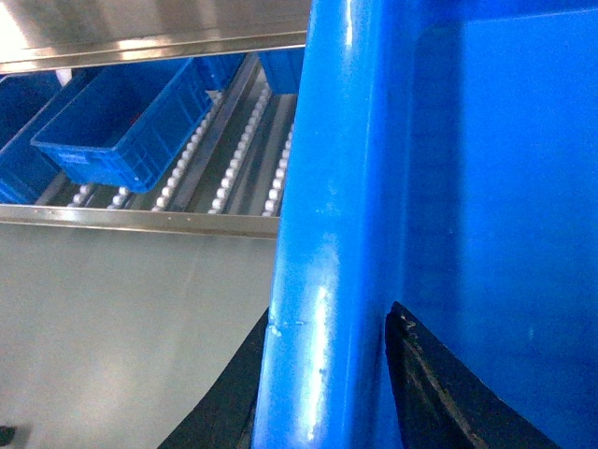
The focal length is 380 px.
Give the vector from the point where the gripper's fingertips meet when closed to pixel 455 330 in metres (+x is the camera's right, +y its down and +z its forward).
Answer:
(0.070, 0.029, 0.098)

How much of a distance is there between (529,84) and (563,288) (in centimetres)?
12.5

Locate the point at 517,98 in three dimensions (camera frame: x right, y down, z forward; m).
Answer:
(0.130, -0.083, 0.231)

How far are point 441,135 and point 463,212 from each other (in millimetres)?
53

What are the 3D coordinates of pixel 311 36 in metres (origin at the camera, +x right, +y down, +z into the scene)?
(0.001, -0.045, 0.086)

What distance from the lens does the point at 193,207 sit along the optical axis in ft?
3.331

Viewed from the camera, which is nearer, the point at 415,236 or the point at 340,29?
the point at 340,29

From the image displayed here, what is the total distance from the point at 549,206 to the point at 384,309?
181mm

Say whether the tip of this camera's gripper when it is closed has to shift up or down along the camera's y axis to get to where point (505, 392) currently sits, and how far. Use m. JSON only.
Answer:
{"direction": "down", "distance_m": 0.060}

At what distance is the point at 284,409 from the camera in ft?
0.218

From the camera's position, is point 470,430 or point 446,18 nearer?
point 470,430

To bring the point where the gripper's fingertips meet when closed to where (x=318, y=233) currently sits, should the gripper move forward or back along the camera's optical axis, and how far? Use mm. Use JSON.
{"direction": "back", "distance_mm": 26}

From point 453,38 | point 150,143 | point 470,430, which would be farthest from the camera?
point 150,143

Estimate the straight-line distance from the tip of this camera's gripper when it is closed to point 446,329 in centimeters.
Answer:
12.2

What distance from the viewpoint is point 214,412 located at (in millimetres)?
64

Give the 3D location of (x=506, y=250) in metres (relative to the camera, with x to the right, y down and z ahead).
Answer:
(0.114, 0.010, 0.213)

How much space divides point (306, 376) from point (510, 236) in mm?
187

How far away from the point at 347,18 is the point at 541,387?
0.195 m

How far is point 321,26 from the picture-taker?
0.086m

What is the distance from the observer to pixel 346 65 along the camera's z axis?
82 mm

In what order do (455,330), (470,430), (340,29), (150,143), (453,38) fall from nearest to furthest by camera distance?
1. (470,430)
2. (340,29)
3. (455,330)
4. (453,38)
5. (150,143)

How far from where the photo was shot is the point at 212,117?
1142 millimetres

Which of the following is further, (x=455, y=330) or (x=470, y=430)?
(x=455, y=330)

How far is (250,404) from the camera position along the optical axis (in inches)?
2.58

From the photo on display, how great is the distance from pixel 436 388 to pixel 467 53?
9.63 inches

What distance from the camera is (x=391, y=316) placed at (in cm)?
8.2

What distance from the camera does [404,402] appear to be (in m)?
0.081
